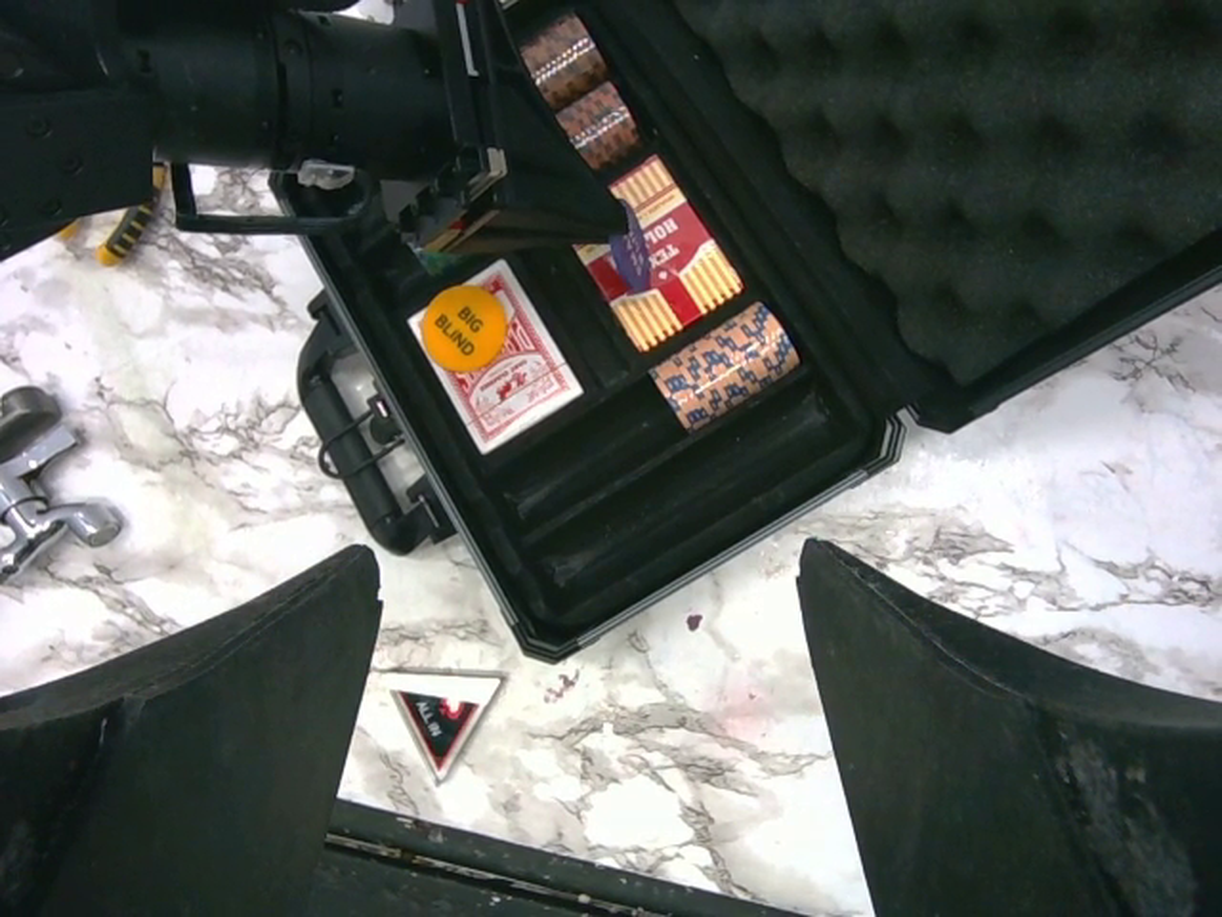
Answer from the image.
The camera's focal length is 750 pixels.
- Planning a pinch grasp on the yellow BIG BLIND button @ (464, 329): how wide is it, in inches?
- 1.9 in
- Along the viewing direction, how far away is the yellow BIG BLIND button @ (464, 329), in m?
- 0.413 m
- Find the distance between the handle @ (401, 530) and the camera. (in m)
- 0.416 m
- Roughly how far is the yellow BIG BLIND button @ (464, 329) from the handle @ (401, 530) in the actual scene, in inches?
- 4.6 in
